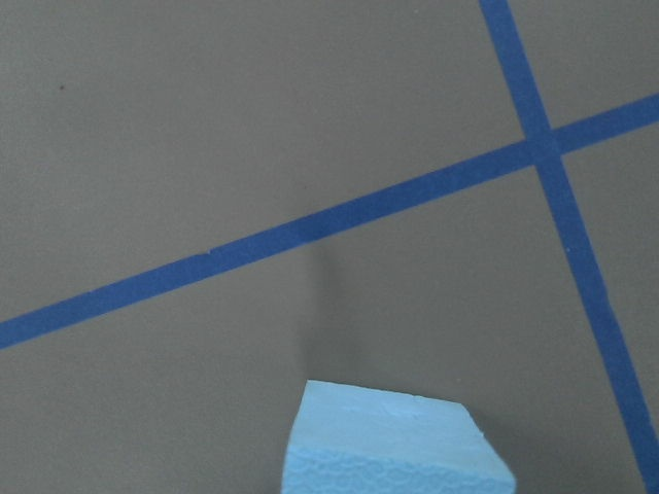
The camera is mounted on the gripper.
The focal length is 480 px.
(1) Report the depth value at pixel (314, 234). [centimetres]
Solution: About 18.2 cm.
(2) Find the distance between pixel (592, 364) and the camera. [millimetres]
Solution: About 180 mm.
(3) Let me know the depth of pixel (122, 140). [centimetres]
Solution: I'd estimate 18.4 cm.
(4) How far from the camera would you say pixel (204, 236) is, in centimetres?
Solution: Roughly 18.4 cm.
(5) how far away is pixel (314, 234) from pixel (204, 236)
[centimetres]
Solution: 4.2 cm or so.
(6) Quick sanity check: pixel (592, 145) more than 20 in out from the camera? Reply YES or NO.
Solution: NO
